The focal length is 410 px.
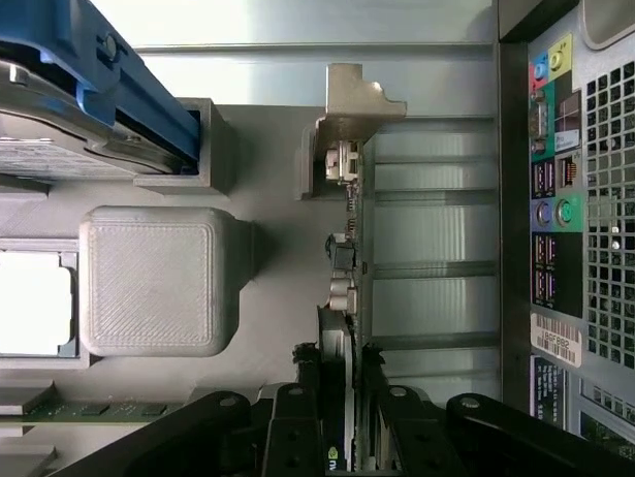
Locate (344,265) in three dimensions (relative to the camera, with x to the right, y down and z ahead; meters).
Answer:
(0.010, 0.010, 0.152)

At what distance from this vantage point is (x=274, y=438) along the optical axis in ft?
0.27

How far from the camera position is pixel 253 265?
0.698 feet

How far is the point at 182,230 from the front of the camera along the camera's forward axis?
7.4 centimetres

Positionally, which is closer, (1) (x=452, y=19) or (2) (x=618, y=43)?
(2) (x=618, y=43)

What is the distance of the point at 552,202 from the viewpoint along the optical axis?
7.44 inches

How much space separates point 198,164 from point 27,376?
14.6 centimetres

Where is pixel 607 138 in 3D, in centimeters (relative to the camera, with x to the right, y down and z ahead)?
(11.1, -3.8, 15.6)

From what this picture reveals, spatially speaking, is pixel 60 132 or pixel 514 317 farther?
pixel 514 317

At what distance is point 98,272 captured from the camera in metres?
0.07

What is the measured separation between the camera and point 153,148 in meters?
0.14

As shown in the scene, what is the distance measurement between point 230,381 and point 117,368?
0.197ft

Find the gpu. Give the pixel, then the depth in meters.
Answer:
(346, 299), 0.150 meters

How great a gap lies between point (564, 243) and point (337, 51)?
0.15 m

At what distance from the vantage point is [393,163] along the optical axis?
0.22 meters

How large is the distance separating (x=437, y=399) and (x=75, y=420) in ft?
0.61

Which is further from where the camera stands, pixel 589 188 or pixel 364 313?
pixel 364 313

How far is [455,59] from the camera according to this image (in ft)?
0.72
